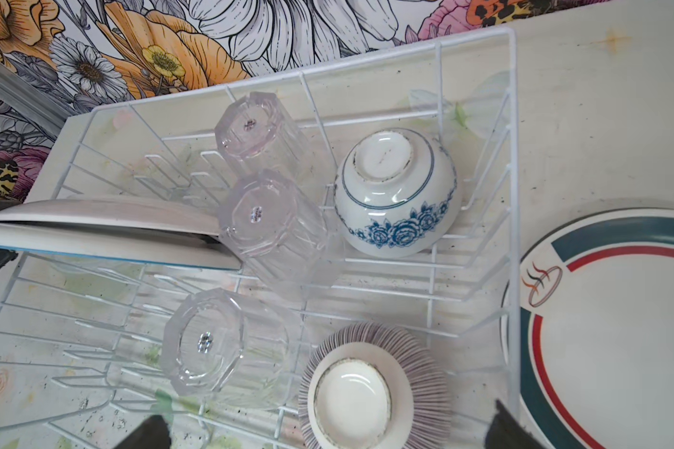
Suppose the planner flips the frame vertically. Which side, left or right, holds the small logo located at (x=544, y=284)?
Right

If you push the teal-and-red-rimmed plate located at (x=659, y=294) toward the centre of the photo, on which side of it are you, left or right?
Right

